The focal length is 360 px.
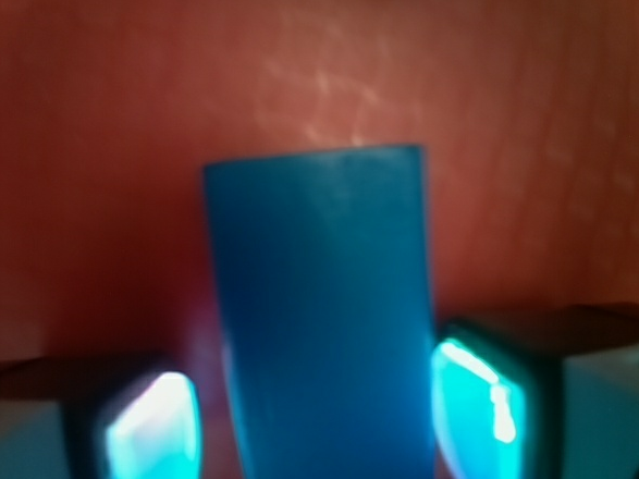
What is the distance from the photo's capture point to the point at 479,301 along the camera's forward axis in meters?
0.07

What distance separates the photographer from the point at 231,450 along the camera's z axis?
6.4cm

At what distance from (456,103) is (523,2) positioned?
0.075 feet

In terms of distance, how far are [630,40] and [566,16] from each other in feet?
0.05

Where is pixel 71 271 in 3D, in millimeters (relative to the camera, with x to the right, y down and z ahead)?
(-41, 5, 57)

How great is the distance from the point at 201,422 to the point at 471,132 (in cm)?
7.1

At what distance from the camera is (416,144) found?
0.199 ft

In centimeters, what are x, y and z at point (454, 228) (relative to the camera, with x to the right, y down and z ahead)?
(2.4, -0.2, 6.4)

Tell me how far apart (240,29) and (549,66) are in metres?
0.06

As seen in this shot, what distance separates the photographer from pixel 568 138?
0.213 feet

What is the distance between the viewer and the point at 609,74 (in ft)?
0.21

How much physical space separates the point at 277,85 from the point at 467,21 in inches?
1.37

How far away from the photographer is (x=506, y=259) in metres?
0.07

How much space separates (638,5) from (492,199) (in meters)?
0.05

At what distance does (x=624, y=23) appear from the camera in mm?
63

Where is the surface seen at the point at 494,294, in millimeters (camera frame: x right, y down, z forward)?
(33, 10, 67)

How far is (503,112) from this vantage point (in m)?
0.06

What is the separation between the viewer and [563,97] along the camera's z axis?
6.4 cm
